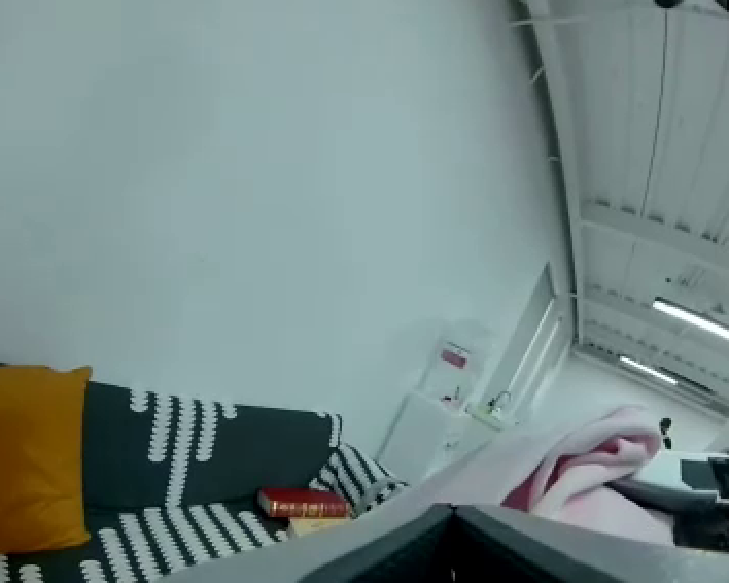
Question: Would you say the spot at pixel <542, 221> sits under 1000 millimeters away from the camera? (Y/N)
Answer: N.

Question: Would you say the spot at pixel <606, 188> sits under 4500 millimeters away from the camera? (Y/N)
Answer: Y.

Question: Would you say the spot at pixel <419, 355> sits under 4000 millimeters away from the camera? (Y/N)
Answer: Y.

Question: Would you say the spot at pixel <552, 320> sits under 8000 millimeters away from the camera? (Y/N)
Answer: Y.

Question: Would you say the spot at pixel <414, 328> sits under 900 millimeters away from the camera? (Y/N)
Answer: N.

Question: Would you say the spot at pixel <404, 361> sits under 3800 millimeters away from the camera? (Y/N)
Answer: Y.

